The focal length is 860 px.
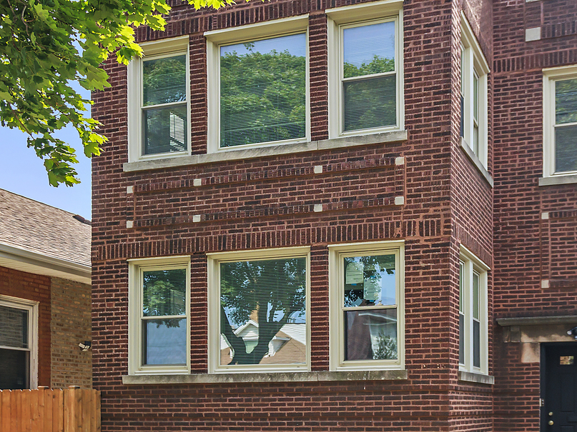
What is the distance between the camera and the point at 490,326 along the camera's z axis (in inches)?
514

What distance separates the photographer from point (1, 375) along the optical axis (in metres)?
15.1

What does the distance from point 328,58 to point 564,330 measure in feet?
17.7

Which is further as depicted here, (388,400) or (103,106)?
(103,106)

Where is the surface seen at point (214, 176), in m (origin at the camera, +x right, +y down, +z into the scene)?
(-1.04, -0.56, 12.17)

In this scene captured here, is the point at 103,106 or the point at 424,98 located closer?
the point at 424,98

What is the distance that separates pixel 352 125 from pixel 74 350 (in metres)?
8.28

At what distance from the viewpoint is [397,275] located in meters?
11.0

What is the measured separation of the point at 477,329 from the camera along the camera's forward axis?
493 inches

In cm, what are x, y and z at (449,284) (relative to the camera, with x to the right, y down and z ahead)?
(202, 86, 1067)

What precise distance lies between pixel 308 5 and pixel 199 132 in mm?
2409

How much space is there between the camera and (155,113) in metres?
12.9

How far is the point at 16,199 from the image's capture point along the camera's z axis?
60.4 ft

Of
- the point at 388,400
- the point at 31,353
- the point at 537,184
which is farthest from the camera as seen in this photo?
the point at 31,353

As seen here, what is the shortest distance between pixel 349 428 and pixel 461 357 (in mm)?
1781

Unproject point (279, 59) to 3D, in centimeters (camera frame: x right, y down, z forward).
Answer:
(-12, -223, 1212)

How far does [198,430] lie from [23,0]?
21.3 feet

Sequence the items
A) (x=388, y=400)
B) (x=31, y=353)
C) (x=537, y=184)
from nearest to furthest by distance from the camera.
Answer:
(x=388, y=400) → (x=537, y=184) → (x=31, y=353)

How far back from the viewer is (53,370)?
1624 cm

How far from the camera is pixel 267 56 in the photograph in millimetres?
12214

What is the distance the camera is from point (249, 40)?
40.5ft

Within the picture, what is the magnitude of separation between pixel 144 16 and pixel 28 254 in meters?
7.11

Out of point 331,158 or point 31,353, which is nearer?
point 331,158
